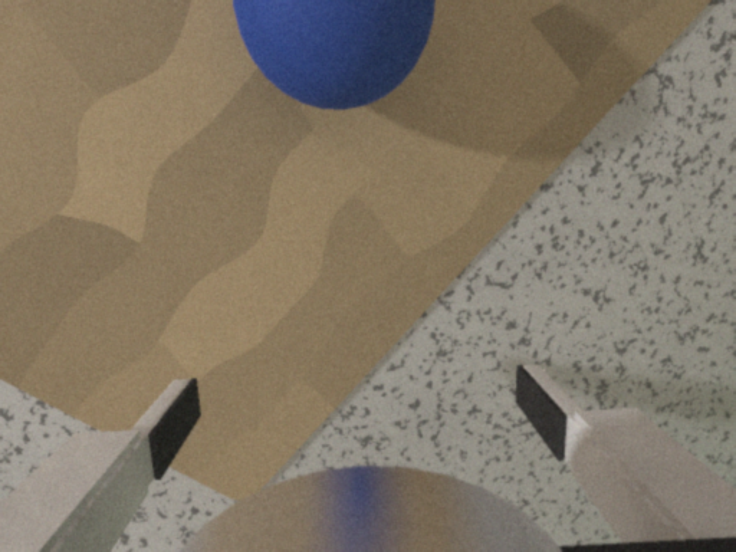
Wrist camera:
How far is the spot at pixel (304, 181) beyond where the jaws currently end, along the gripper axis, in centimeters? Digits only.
6.8
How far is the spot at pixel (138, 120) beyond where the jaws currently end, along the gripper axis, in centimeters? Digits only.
5.5
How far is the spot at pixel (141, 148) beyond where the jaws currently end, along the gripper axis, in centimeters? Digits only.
5.6
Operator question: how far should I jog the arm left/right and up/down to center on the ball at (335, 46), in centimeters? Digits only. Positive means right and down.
[-0.6, -10.5]
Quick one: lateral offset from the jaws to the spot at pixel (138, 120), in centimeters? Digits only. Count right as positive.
-8.6
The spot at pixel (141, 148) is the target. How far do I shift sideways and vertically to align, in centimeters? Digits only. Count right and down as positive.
[-8.7, -8.0]
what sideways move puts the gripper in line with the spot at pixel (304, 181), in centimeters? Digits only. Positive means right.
-2.3
